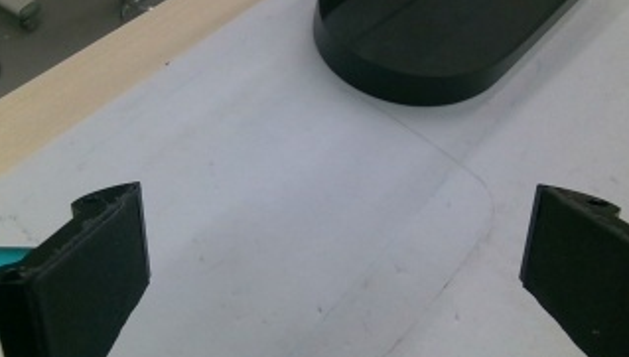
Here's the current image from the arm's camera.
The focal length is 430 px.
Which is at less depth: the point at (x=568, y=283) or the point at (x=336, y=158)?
Closer: the point at (x=568, y=283)
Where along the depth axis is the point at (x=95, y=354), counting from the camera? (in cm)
Maybe 7.2 cm.
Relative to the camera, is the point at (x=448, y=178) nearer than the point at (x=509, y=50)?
yep
